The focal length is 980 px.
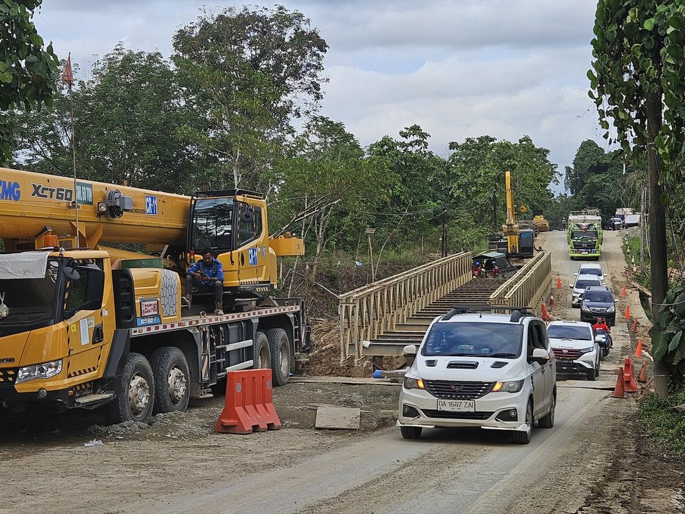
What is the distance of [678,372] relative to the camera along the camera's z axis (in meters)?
16.2

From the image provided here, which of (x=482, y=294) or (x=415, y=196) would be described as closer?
(x=482, y=294)

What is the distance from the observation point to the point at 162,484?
1013cm

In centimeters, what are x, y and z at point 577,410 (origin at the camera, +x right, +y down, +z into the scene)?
(445, 290, 1851)

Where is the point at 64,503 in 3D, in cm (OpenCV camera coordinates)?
(-259, 229, 922)

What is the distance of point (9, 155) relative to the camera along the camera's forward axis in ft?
56.5

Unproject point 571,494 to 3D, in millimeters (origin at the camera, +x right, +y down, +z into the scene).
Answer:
(2204, 2284, 9421)

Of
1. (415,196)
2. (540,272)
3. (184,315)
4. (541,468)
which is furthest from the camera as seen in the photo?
(415,196)

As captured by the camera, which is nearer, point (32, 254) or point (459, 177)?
point (32, 254)

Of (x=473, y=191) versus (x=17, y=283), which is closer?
(x=17, y=283)

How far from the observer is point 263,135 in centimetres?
3435

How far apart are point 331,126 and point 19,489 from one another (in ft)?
111

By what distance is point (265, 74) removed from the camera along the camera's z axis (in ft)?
139

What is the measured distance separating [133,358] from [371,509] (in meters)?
6.85

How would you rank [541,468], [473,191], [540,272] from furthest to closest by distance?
1. [473,191]
2. [540,272]
3. [541,468]

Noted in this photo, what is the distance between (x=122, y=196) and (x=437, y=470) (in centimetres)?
741

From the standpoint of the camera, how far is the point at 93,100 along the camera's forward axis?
35.0 m

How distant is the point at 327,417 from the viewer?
15152 mm

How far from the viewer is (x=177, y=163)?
119 ft

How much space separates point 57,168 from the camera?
33.4m

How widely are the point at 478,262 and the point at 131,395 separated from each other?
3458 cm

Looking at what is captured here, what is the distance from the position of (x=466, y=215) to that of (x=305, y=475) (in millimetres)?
57186

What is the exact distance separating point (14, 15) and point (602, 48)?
9.63 m
